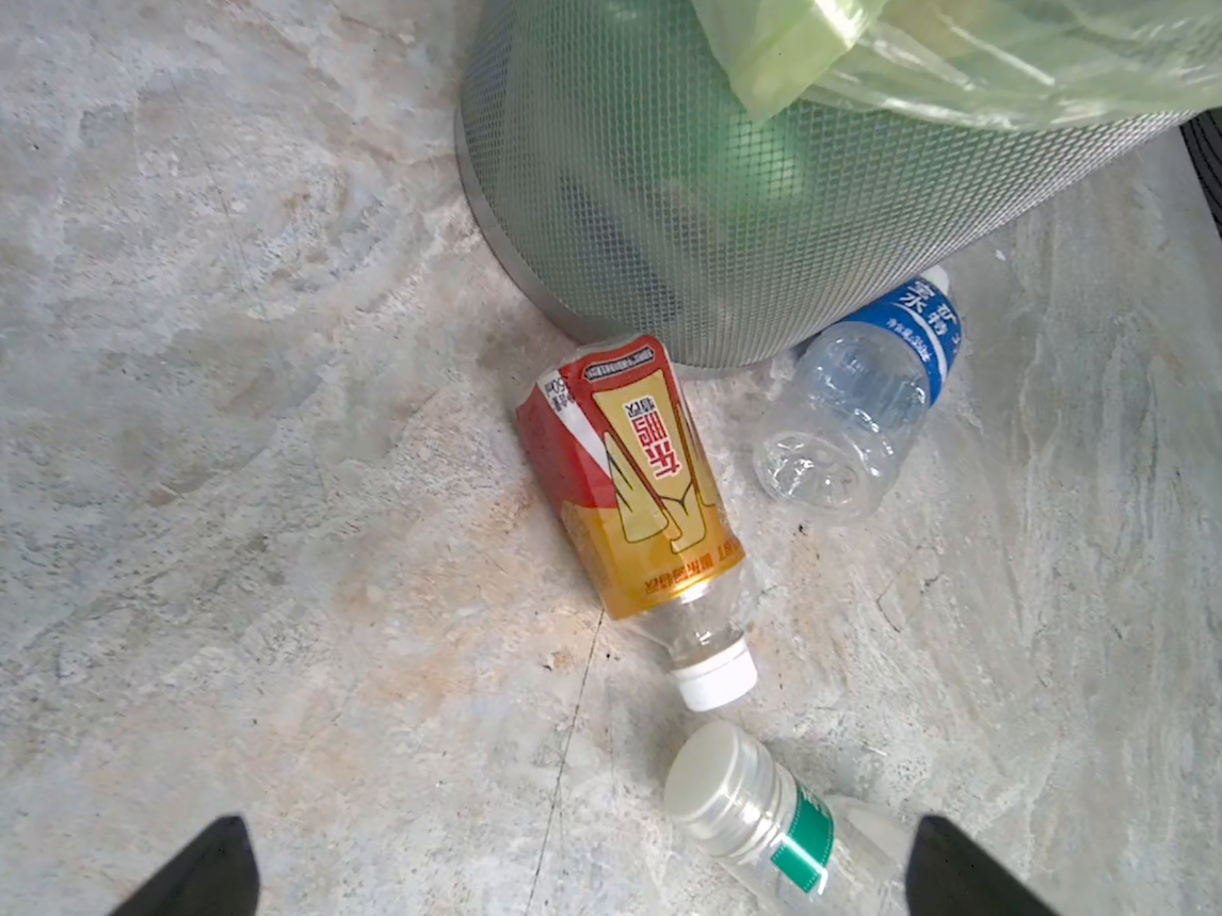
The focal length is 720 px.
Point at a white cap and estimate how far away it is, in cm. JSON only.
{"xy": [720, 678], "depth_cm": 26.6}
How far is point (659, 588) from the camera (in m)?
0.26
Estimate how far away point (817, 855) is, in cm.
25.1
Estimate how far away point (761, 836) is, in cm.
24.8
